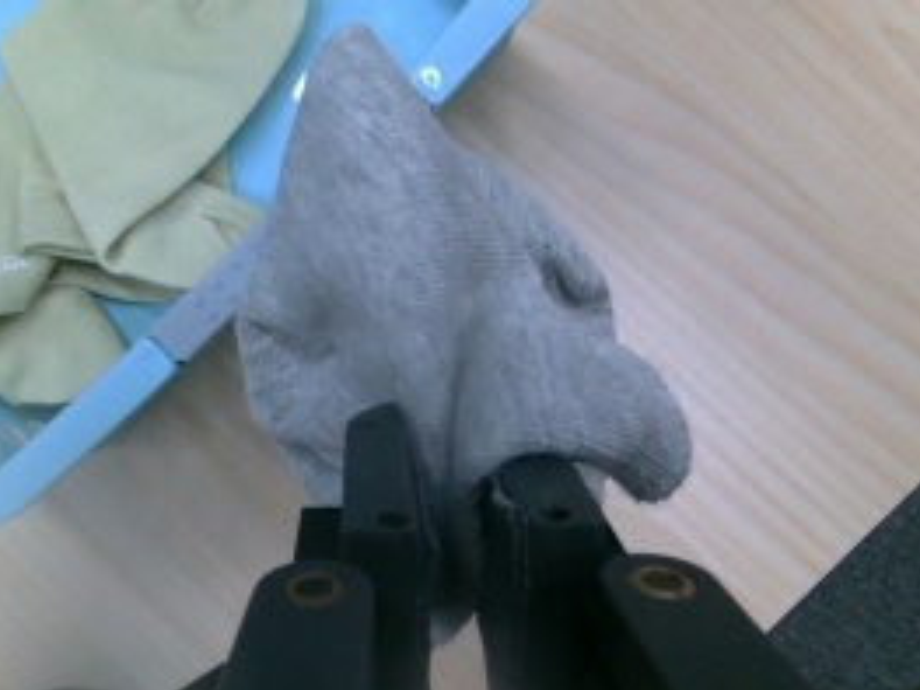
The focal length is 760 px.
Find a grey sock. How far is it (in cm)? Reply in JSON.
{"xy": [428, 306], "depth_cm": 10.2}
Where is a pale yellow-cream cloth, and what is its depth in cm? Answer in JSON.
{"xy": [78, 204], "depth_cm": 23.2}
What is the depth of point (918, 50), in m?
0.237
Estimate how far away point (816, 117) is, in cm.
23.9
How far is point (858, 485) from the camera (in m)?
0.243
